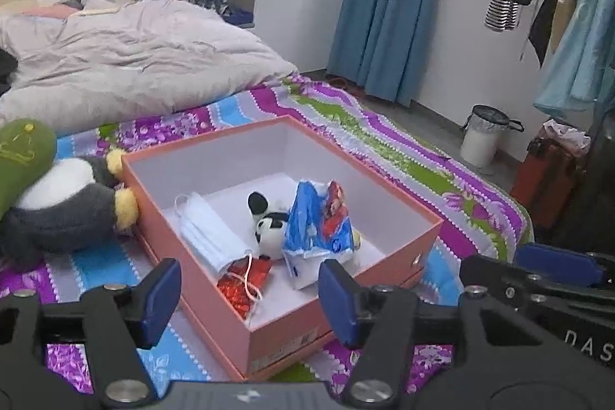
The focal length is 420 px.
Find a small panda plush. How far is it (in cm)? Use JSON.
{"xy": [271, 225], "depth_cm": 57.2}
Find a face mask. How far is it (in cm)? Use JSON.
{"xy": [203, 230], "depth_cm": 58.1}
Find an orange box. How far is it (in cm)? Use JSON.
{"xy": [265, 157], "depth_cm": 74.4}
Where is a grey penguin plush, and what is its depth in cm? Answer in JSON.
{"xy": [74, 207], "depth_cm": 50.4}
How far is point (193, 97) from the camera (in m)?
0.93
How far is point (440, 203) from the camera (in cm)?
74.5
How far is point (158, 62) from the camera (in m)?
1.04
